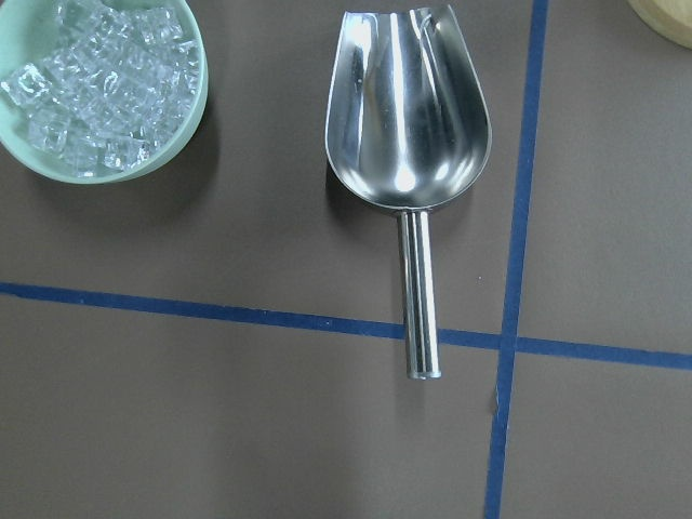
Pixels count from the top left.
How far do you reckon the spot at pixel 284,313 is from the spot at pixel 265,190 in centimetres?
Between the spot at pixel 284,313 and the spot at pixel 265,190, the distance is 8.3 cm.
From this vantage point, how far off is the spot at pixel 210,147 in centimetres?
From the viewpoint of this photo, the spot at pixel 210,147 is 34.1 cm away.
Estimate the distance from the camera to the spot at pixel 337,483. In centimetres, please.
In this image, the depth of the spot at pixel 337,483 is roughly 32.7 cm.
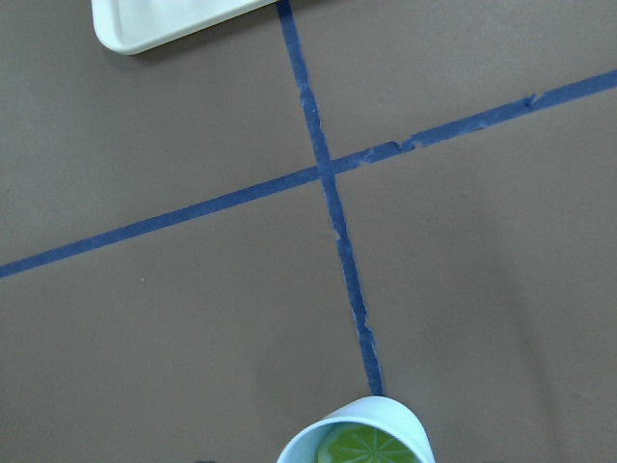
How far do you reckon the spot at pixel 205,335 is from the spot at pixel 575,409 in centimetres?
Between the spot at pixel 205,335 and the spot at pixel 575,409, the distance is 22.9 cm.
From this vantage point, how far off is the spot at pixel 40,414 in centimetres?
From the viewpoint of this photo, the spot at pixel 40,414 is 34.1 cm away.
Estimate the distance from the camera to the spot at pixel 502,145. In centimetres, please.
In this image, the depth of the spot at pixel 502,145 is roughly 26.8 cm.
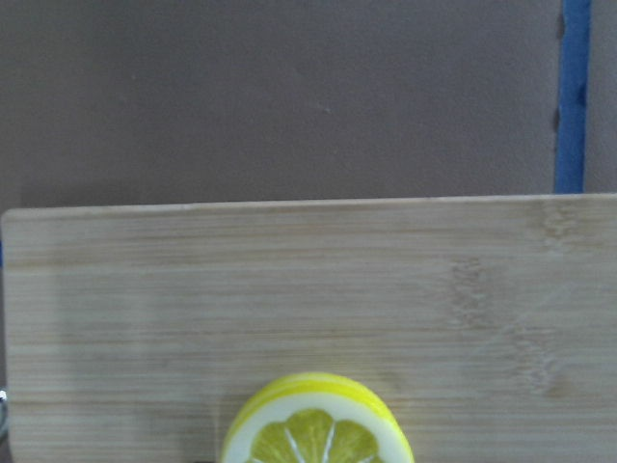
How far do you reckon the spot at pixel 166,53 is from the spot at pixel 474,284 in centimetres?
Between the spot at pixel 166,53 and the spot at pixel 474,284, the distance is 13.6 cm.
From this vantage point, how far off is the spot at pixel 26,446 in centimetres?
From the viewpoint of this photo, the spot at pixel 26,446 is 15.1 cm away.
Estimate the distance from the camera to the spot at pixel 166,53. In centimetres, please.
In this image, the depth of the spot at pixel 166,53 is roughly 16.4 cm.
